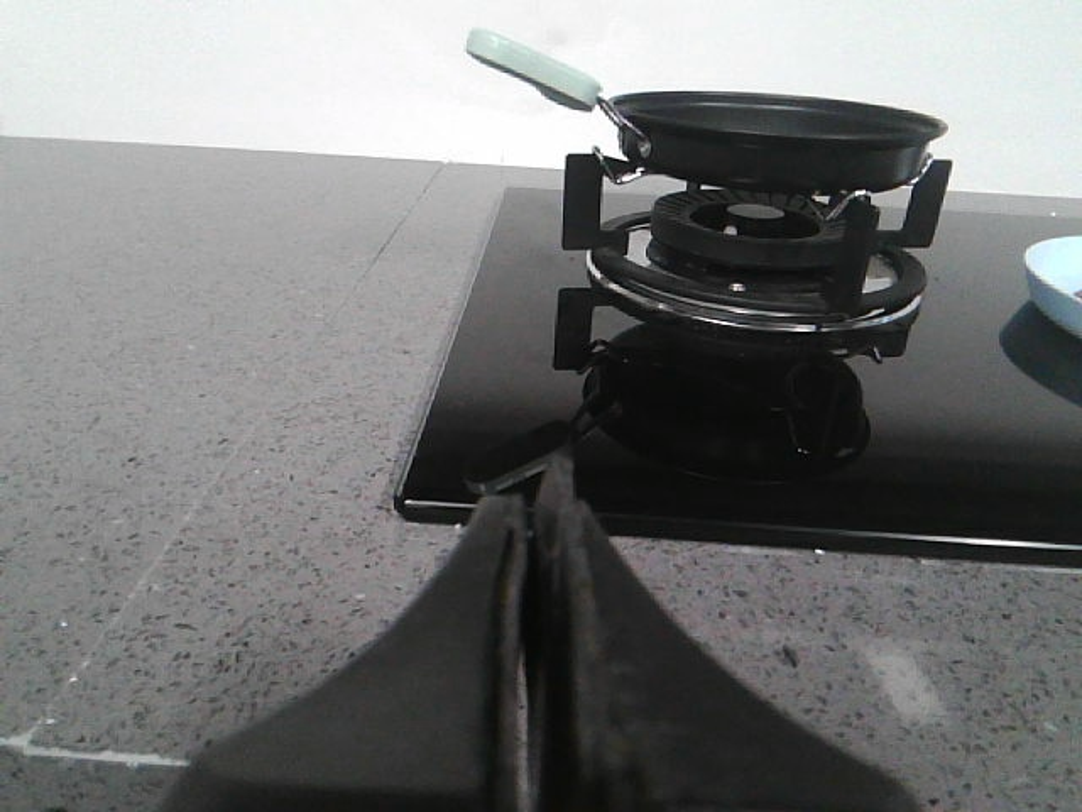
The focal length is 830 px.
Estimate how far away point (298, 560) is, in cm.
23.0
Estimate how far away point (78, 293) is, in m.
0.404
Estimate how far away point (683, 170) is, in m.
0.377
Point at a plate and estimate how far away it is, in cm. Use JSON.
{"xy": [1054, 261], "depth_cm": 44.7}
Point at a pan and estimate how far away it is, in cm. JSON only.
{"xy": [756, 142], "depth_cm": 34.8}
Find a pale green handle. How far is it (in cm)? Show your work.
Position in the image: (558, 80)
Edge pixels: (466, 40), (597, 99)
Size in the image = sqrt((597 - 466)**2 + (99 - 40)**2) = 144 px
True size ~ 6.3 cm
Depth = focal length * true size / size in the image = 830 * 6.3 / 144 = 36.3 cm
